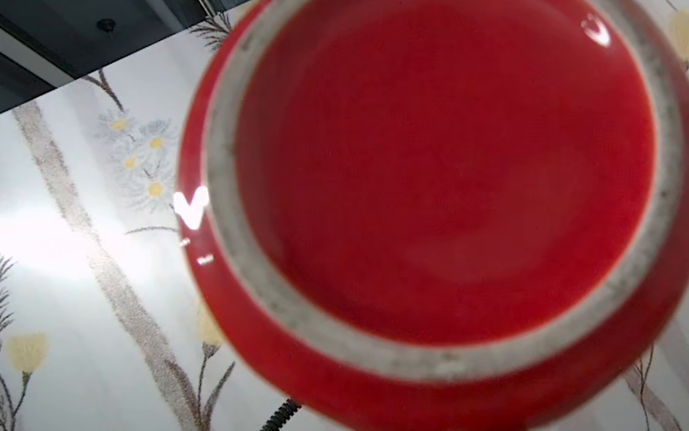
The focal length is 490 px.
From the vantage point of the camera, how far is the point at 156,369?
737 mm

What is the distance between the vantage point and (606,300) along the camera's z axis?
0.065m

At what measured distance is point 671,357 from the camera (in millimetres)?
620

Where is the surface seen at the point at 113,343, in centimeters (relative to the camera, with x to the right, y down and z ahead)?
(-29.6, 15.9, 75.2)

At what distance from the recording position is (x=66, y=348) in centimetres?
76.0

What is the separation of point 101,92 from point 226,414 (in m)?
0.467

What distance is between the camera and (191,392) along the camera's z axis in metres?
0.724

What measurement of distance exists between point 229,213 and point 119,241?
0.747 meters

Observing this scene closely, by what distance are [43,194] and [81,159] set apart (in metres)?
0.065

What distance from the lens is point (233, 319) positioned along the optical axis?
7.9 centimetres

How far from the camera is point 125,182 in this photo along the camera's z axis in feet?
2.580

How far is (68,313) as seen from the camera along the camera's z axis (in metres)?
0.767

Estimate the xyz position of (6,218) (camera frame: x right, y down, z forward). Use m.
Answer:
(-0.442, 0.004, 0.801)

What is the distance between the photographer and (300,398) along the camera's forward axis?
0.075m

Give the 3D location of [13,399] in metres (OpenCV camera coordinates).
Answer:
(-0.412, 0.222, 0.759)
